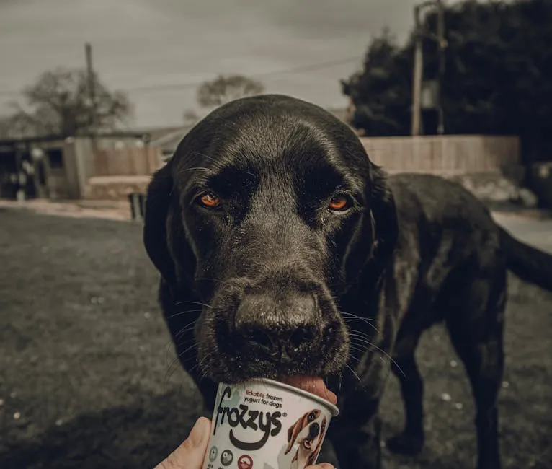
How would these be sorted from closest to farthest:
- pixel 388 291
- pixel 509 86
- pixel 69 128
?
pixel 388 291, pixel 509 86, pixel 69 128

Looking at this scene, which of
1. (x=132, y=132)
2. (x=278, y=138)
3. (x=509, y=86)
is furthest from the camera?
(x=132, y=132)

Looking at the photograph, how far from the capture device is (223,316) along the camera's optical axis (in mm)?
1787

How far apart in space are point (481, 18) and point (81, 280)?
20757 mm

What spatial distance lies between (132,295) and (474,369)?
472cm

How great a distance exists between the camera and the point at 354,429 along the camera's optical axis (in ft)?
8.18

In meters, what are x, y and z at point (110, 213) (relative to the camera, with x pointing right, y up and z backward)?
(-6.29, 0.78, -20.84)

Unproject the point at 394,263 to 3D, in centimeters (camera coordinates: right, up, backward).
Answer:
(63, -15, -289)

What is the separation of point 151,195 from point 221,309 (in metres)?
1.13

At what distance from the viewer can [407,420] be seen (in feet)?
11.6

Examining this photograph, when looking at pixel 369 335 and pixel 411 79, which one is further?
pixel 411 79

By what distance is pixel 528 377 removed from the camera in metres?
4.27

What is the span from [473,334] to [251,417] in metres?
2.23

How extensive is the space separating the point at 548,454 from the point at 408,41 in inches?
936

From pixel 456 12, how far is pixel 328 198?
948 inches

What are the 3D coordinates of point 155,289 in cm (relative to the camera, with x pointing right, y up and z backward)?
(-158, -72, -717)

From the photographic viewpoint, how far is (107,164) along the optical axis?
29.2 meters

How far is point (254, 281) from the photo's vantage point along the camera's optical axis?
1781 mm

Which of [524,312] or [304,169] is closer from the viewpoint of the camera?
[304,169]

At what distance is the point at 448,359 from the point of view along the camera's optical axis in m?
4.75

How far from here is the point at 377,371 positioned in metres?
2.54

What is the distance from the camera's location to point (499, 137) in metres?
21.5

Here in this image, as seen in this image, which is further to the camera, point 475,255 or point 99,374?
point 99,374
